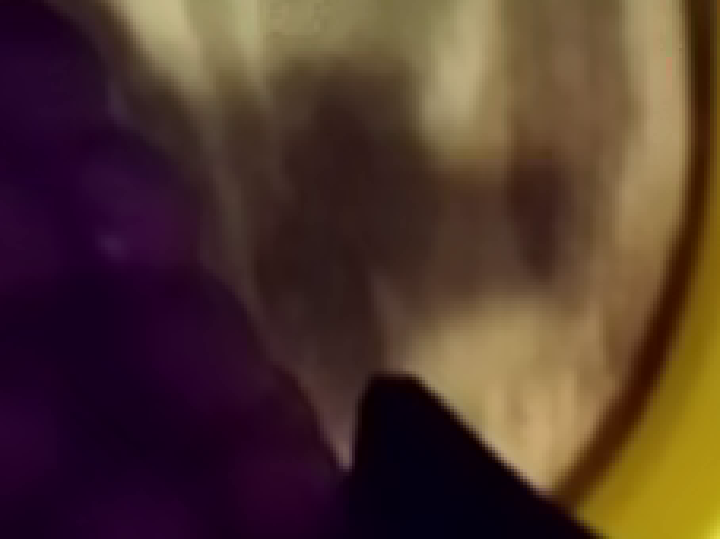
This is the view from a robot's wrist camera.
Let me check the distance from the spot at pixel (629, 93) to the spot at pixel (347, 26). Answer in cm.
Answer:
4.4 cm
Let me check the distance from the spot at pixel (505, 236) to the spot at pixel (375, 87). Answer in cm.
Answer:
2.9 cm
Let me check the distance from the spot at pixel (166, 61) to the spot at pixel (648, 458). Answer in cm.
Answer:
8.9 cm
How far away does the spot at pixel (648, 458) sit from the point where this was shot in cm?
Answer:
17.4 cm
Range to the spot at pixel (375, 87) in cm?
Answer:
15.2 cm
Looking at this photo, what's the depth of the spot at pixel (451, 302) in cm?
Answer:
16.6 cm
